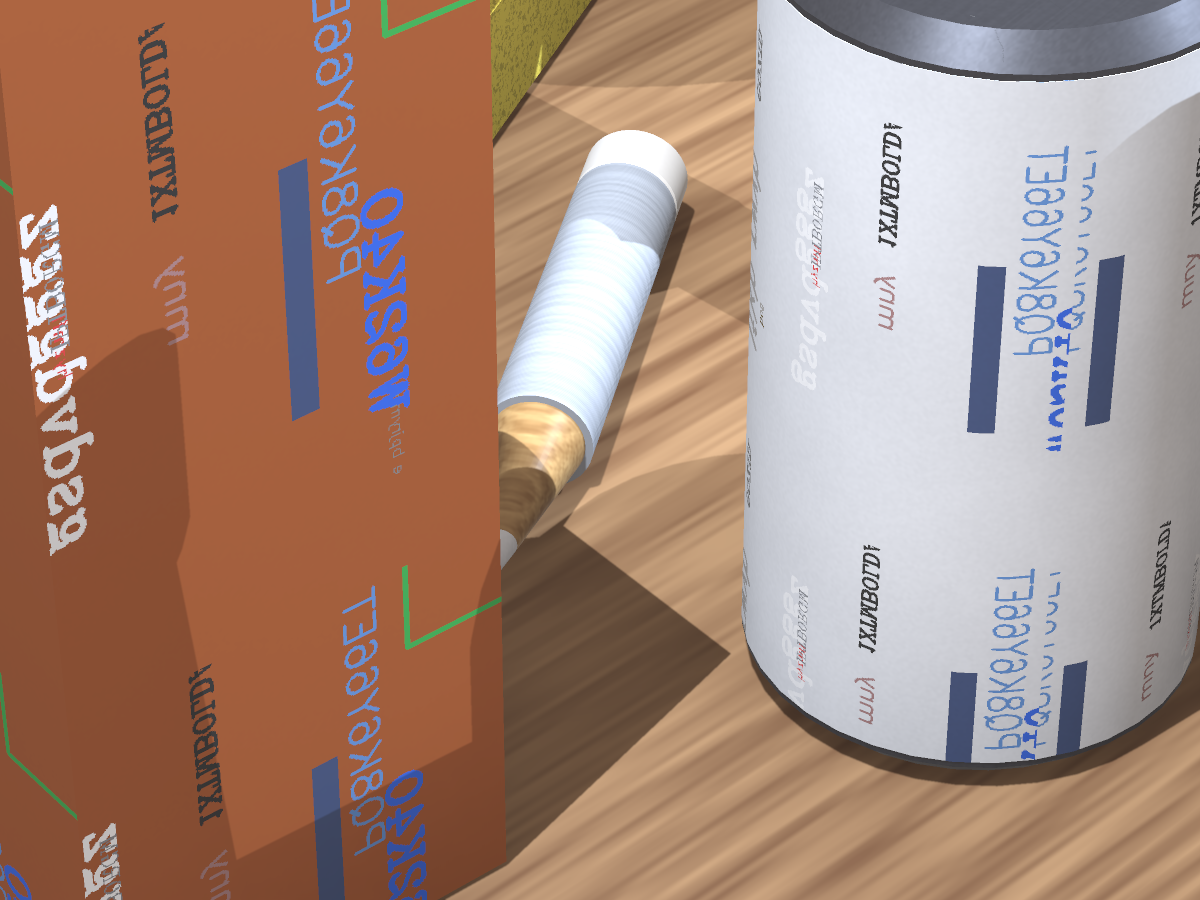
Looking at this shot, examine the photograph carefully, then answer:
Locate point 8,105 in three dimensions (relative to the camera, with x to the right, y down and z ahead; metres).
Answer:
(-0.064, -0.037, 0.452)

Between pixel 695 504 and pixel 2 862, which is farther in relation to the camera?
pixel 695 504

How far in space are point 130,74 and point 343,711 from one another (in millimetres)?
109

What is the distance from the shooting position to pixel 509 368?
0.645m

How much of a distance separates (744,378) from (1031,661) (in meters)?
0.106

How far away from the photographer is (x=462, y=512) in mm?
535

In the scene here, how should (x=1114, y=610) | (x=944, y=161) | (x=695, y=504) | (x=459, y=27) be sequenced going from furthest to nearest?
1. (x=695, y=504)
2. (x=1114, y=610)
3. (x=944, y=161)
4. (x=459, y=27)

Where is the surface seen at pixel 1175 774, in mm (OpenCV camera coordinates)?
(81, 46, 592)

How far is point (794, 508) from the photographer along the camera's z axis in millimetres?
577

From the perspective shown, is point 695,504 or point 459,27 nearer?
point 459,27

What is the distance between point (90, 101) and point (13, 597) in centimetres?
7.2

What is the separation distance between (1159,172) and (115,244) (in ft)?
0.456

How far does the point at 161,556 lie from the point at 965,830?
0.449 ft

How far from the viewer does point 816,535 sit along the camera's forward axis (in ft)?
1.886

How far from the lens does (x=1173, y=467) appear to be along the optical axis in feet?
1.861

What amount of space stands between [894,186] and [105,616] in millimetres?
114

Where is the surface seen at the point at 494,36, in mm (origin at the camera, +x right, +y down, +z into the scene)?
(-18, -69, 707)

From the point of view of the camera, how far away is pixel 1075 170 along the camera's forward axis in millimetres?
527

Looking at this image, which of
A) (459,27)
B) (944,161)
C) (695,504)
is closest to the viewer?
(459,27)

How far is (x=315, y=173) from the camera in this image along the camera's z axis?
0.488 metres

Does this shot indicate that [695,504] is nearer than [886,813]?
No

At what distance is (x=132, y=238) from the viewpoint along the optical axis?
0.474 meters

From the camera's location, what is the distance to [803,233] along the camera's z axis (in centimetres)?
54.9
